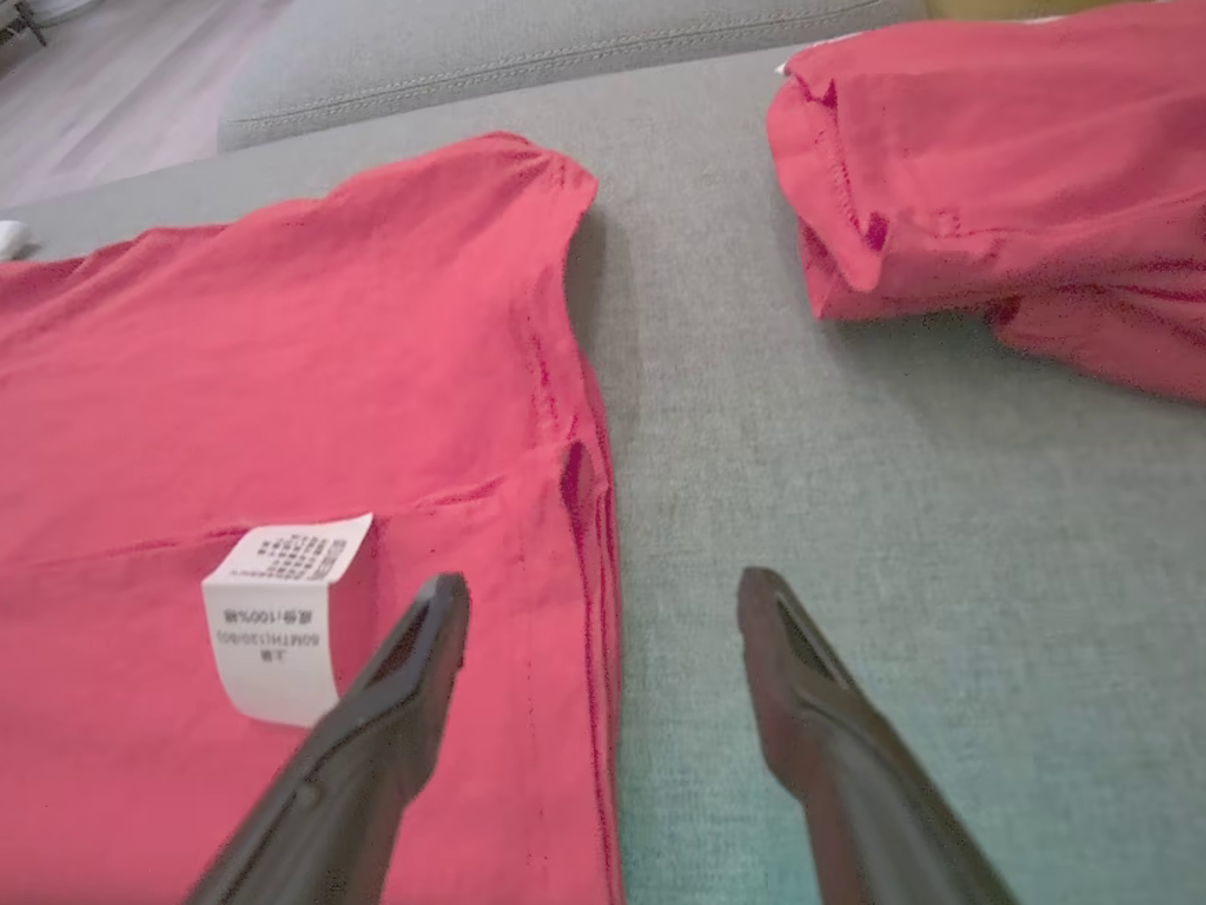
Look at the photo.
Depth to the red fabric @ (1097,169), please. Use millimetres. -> Approximately 149mm.
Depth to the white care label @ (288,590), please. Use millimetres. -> Approximately 133mm.
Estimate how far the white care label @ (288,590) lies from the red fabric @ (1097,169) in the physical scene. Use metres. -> ~0.197m
